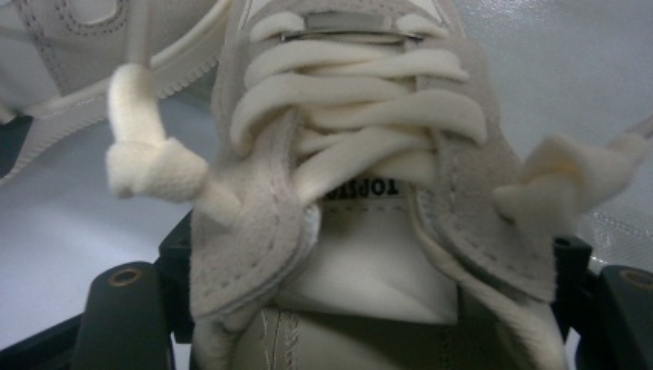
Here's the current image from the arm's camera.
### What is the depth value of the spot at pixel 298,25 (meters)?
Maybe 0.073 m.

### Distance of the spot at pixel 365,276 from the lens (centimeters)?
Maybe 6.4 cm.

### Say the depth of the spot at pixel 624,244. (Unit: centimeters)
Somewhere near 13.6 cm.

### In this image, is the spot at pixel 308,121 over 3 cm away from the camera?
yes

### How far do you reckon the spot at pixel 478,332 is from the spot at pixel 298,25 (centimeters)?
It comes to 7.3 cm.

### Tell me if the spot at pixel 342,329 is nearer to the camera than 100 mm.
yes

